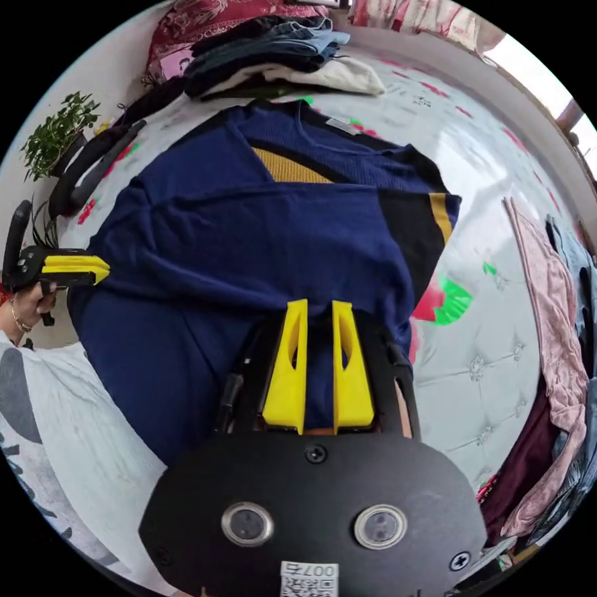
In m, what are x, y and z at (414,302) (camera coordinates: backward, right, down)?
(-0.179, 0.124, 0.003)

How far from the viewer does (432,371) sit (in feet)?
0.58

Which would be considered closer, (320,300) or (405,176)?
(320,300)

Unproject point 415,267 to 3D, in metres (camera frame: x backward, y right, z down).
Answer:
(-0.189, 0.133, -0.037)

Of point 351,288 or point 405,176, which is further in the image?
point 405,176

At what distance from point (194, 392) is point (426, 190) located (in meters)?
0.42

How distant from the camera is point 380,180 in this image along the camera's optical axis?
22.7 centimetres

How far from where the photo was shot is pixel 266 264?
0.663ft

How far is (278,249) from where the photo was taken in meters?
0.20

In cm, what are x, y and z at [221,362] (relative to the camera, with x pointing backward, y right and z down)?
(-18.2, -8.3, 6.6)

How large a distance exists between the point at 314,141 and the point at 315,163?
6.5cm

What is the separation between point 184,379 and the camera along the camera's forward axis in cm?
18.1

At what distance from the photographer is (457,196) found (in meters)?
0.19

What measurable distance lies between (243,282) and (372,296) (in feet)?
0.45

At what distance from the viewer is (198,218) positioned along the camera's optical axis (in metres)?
0.22

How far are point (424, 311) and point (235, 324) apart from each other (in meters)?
0.21

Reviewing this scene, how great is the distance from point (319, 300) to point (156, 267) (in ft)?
0.70

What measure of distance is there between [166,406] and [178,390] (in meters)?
0.03

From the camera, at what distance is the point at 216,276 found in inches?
8.04

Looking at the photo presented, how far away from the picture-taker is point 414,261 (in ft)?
0.63

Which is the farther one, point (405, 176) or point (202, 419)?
point (405, 176)
